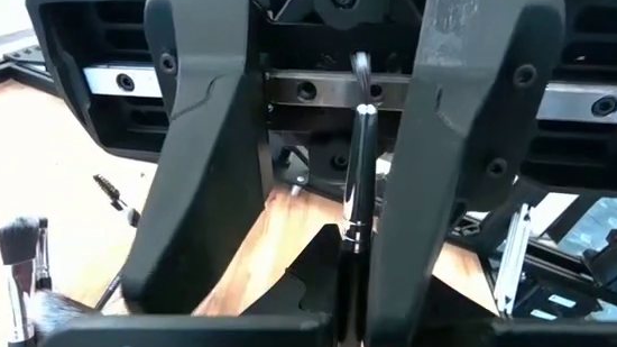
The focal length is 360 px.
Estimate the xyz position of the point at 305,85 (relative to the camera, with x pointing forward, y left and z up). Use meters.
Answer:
(0.111, 0.001, 0.026)

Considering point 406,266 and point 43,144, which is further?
point 43,144

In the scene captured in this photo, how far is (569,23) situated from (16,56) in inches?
25.30

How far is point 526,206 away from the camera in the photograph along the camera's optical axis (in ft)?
1.655

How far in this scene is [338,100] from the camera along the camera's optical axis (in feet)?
0.356

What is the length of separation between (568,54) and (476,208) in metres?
0.050

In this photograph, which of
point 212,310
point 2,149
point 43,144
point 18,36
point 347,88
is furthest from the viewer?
point 18,36

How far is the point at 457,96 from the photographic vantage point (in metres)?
0.071

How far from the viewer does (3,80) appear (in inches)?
19.37

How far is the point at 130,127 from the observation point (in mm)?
140

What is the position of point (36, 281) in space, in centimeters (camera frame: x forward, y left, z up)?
(21.2, 15.9, -6.3)

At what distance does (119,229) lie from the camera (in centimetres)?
37.5

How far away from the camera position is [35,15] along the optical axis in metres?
0.107

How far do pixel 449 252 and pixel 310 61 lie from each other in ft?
1.660

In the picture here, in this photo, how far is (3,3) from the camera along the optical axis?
2.437m

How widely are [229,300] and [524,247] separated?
40.9 cm

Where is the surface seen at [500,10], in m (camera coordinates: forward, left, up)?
(0.074, -0.040, 0.034)

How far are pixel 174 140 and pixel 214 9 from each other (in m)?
0.040

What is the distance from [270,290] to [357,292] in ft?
0.086

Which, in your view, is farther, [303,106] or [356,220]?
[303,106]

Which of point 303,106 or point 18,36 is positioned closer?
point 303,106

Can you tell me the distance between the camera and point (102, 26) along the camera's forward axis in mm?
117

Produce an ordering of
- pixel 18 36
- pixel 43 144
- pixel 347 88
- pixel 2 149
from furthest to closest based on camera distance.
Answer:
pixel 18 36 → pixel 43 144 → pixel 2 149 → pixel 347 88
